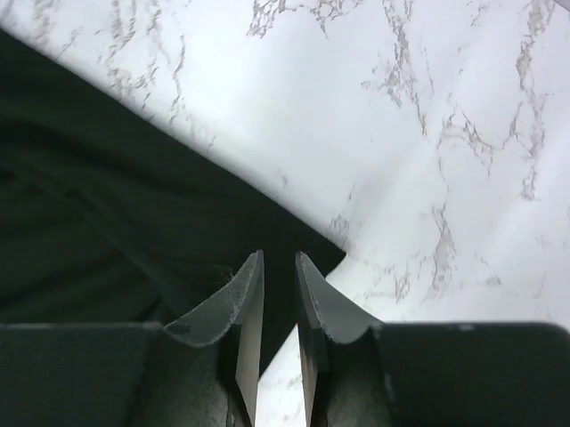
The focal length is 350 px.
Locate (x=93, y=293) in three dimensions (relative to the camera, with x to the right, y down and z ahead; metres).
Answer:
(-0.136, 0.057, 0.248)

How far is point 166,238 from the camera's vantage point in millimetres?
246

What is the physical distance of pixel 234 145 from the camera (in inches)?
9.86

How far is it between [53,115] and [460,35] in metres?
0.296

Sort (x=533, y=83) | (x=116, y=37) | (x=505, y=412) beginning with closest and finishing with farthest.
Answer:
(x=505, y=412) < (x=116, y=37) < (x=533, y=83)

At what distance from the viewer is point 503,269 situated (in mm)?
271

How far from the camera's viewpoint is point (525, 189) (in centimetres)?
26.6

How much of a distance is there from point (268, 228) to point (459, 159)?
6.00 inches

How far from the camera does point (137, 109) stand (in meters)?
0.244

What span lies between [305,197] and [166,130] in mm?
110

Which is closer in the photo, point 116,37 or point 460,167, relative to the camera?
point 116,37

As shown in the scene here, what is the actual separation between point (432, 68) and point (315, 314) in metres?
0.237

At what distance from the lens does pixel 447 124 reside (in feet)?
0.847

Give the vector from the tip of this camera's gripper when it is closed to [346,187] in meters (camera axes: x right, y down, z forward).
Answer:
(0.049, -0.041, 0.109)

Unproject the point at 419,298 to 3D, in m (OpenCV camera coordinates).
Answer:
(0.105, 0.065, 0.269)

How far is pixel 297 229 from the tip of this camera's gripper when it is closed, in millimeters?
106

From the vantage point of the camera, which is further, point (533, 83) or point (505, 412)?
point (533, 83)

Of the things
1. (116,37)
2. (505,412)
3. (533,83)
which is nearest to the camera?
(505,412)

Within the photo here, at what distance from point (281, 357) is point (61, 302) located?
16.6cm

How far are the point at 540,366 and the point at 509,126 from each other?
0.935 ft

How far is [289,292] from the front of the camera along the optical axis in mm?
260

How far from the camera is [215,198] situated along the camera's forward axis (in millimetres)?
247

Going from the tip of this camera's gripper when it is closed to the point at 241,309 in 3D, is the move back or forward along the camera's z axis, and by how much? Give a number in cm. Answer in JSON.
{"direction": "back", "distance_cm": 6.0}

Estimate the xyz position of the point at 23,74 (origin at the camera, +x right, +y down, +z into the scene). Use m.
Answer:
(-0.177, -0.096, 0.235)

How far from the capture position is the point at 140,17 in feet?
0.784

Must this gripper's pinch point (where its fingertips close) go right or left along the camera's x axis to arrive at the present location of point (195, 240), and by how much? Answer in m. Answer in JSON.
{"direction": "left", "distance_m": 0.061}
